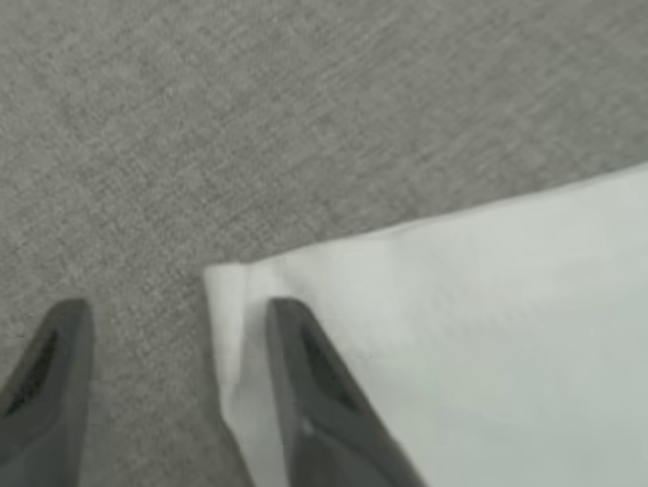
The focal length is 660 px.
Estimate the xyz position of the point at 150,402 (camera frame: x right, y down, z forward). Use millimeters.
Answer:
(-28, 25, 101)

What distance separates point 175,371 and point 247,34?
0.215ft

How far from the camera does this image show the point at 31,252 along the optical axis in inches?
4.16

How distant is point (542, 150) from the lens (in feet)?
0.419

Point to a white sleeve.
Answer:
[613,401]

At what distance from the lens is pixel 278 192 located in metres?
0.117

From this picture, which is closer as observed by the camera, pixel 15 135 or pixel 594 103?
pixel 15 135

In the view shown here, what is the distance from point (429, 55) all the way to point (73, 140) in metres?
0.068

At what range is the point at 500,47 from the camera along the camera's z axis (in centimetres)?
13.4

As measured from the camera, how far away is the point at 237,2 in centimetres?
12.9

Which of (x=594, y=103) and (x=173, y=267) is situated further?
(x=594, y=103)

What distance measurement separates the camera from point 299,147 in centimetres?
12.1

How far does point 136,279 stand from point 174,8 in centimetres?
5.5

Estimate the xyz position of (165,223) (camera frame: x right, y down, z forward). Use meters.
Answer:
(-0.027, -0.004, 0.111)

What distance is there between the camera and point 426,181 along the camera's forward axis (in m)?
0.122

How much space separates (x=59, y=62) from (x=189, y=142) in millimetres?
30

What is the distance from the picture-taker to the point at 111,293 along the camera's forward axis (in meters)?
0.106
